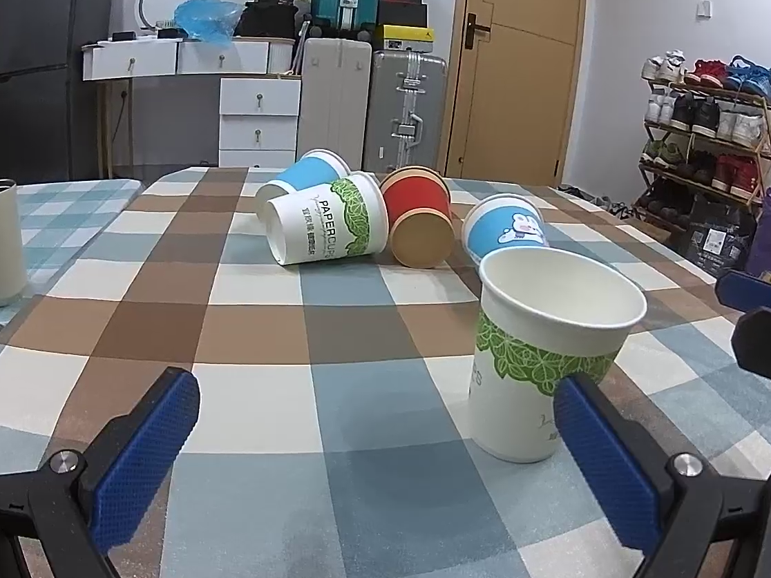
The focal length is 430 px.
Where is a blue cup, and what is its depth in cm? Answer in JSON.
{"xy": [503, 222], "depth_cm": 35.2}
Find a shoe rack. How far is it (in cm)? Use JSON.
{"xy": [714, 93], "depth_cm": 181.0}
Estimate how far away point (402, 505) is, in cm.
18.5
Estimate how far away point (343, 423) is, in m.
0.234
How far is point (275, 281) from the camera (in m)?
0.381
